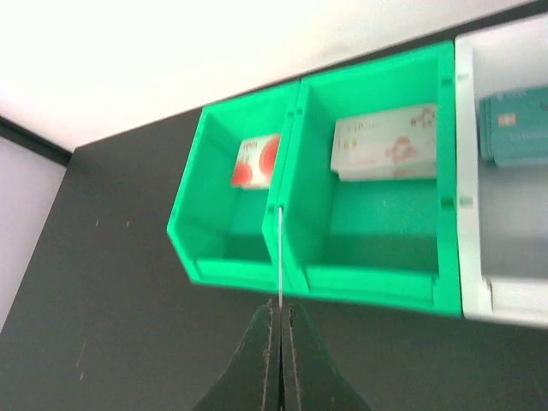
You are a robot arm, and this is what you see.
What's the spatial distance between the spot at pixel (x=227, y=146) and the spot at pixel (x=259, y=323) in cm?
32 cm
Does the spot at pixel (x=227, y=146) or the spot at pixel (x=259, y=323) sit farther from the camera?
The spot at pixel (x=227, y=146)
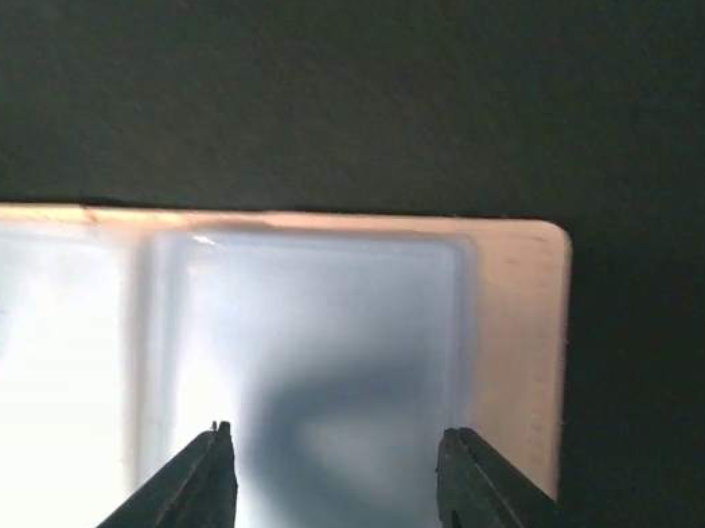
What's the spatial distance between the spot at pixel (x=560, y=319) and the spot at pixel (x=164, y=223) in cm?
8 cm
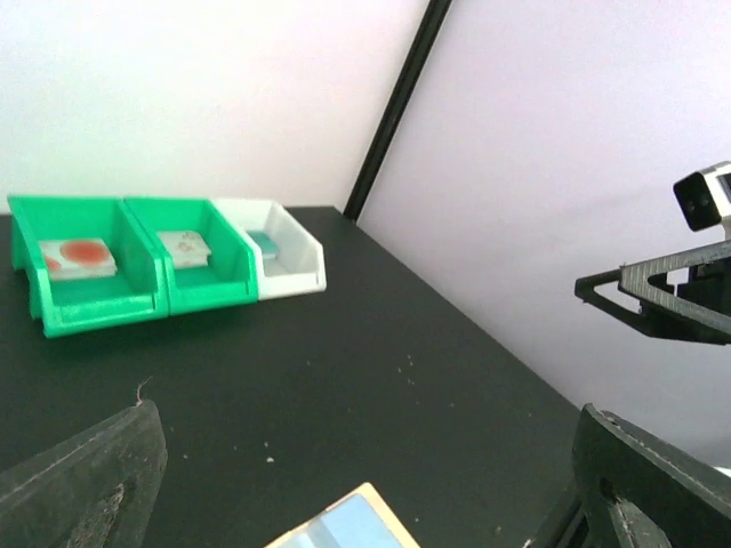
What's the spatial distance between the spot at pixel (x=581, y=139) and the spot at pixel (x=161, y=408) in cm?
73 cm
